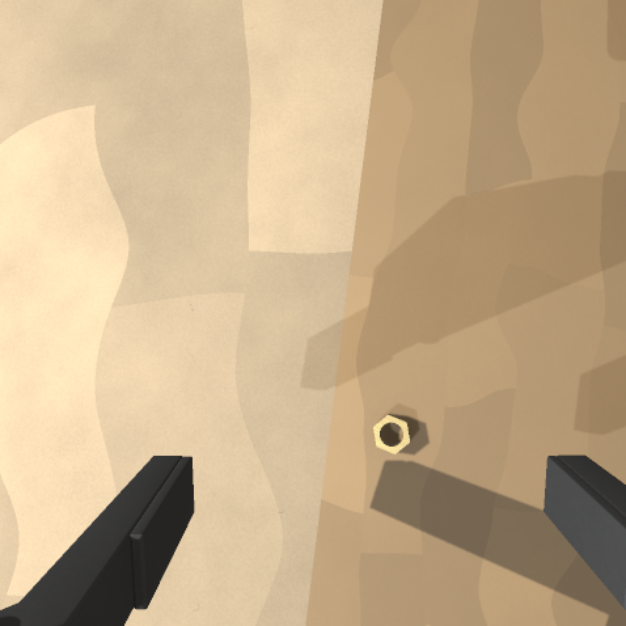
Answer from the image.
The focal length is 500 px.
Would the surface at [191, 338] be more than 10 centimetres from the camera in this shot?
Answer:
Yes
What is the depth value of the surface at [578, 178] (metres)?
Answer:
0.14 metres
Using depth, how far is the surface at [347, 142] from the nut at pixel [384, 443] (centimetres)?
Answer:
10 centimetres
